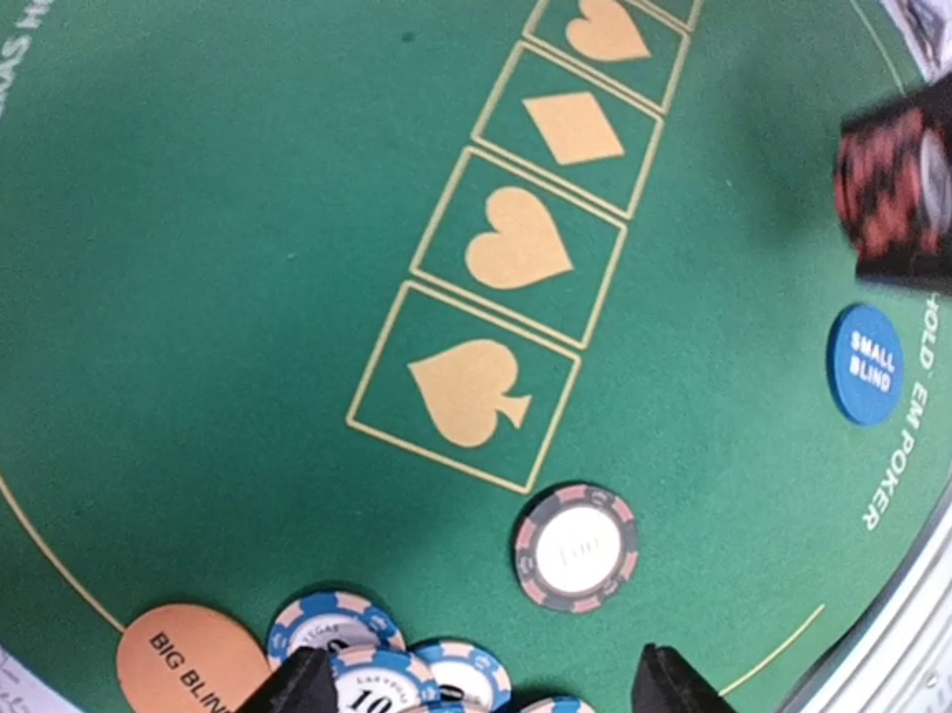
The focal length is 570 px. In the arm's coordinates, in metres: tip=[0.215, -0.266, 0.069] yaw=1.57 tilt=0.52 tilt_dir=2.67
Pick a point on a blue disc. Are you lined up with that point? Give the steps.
Blue disc: pixel (866, 372)
Going straight down, the gripper lands at: (432, 577)
Offset right in the picture ~ 0.170 m
Offset up in the picture ~ 0.060 m
Picture right, in the arm's axes = (cos(yaw), sin(yaw)) = (cos(1.57), sin(1.57)) = (0.001, 1.000)
Picture up, in the arm's axes = (-sin(yaw), cos(yaw)) = (-1.000, 0.001)
Move = offset right * picture right + offset up * picture up = 0.170 * (0.001, 1.000) + 0.060 * (-1.000, 0.001) = (-0.060, 0.170) m
Goal = tip + move = (0.215, -0.266) + (-0.060, 0.170) = (0.155, -0.096) m
Distance to move = sqrt((-0.060)**2 + 0.170**2) = 0.180 m
Lined up (within 0.02 m)? 0.180 >= 0.02, so no
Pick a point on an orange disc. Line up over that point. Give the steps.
Orange disc: pixel (193, 664)
Going straight down, the gripper lands at: (432, 577)
Offset right in the picture ~ -0.071 m
Offset up in the picture ~ -0.025 m
Picture right, in the arm's axes = (cos(yaw), sin(yaw)) = (cos(1.57), sin(1.57)) = (0.001, 1.000)
Picture up, in the arm's axes = (-sin(yaw), cos(yaw)) = (-1.000, 0.001)
Move = offset right * picture right + offset up * picture up = -0.071 * (0.001, 1.000) + (-0.025) * (-1.000, 0.001) = (0.025, -0.071) m
Goal = tip + move = (0.215, -0.266) + (0.025, -0.071) = (0.240, -0.337) m
Distance to move = sqrt(0.025**2 + (-0.071)**2) = 0.075 m
Lined up already (within 0.02 m)? 0.075 >= 0.02, so no
